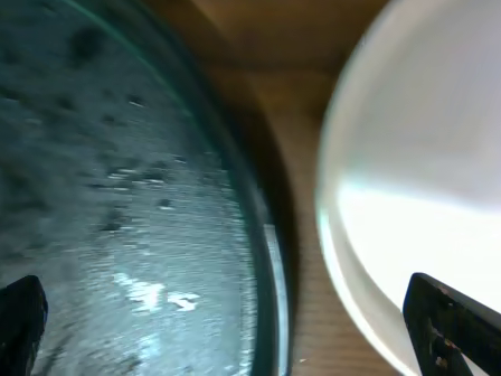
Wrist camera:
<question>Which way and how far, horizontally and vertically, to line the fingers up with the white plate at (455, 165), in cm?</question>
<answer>9.8 cm right, 1.2 cm up</answer>
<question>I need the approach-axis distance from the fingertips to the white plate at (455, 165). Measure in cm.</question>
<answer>6.6 cm</answer>
